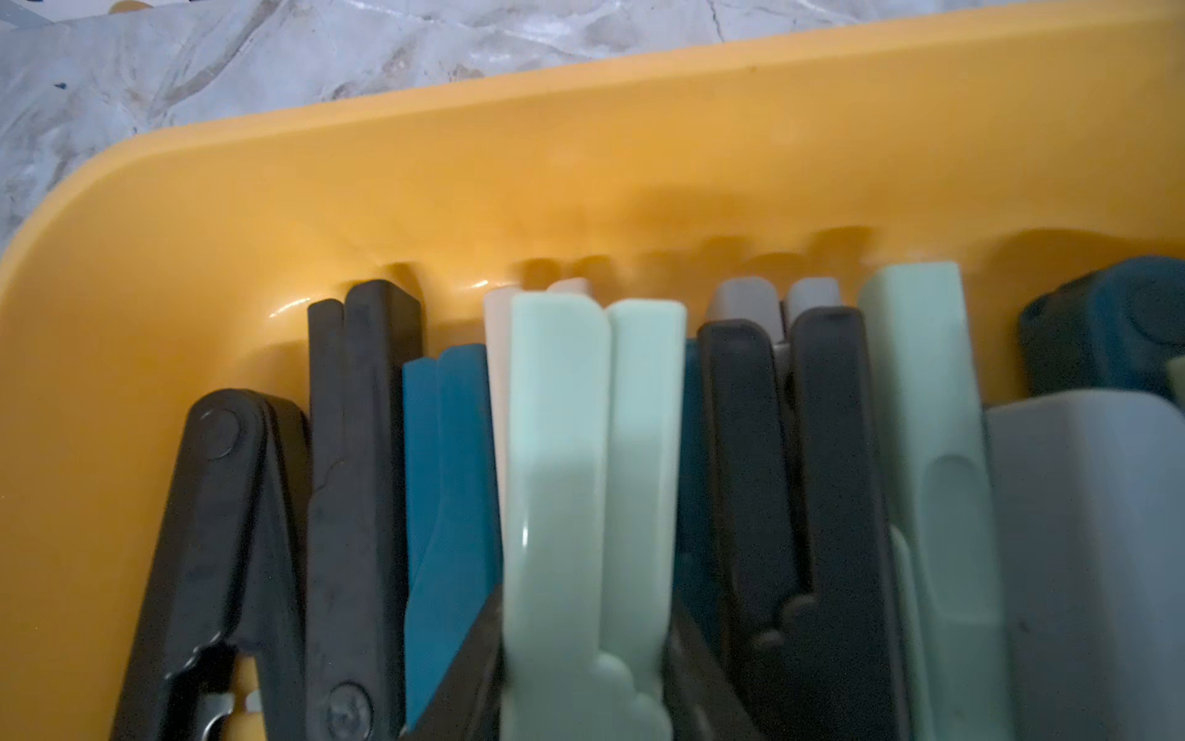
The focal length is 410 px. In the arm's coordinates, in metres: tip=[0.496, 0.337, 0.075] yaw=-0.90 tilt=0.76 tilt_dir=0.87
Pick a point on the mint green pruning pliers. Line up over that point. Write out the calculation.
Mint green pruning pliers: pixel (576, 450)
Where the gripper would land: (586, 604)
Gap right in the image: about 0.004 m
Gap up in the image: about 0.030 m
Image right, in the arm's axes = (cos(yaw), sin(yaw)) = (cos(-0.90), sin(-0.90)) = (0.622, -0.783)
Image up, in the arm's axes = (-sin(yaw), cos(yaw)) = (0.783, 0.622)
Move = gap right * image right + gap up * image up = 0.004 * (0.622, -0.783) + 0.030 * (0.783, 0.622) = (0.026, 0.016) m
Goal = tip + move = (0.496, 0.337) + (0.026, 0.016) = (0.522, 0.353) m
Distance to move = sqrt(0.026^2 + 0.016^2) = 0.031 m
Already lined up (within 0.02 m)? 0.031 >= 0.02, so no
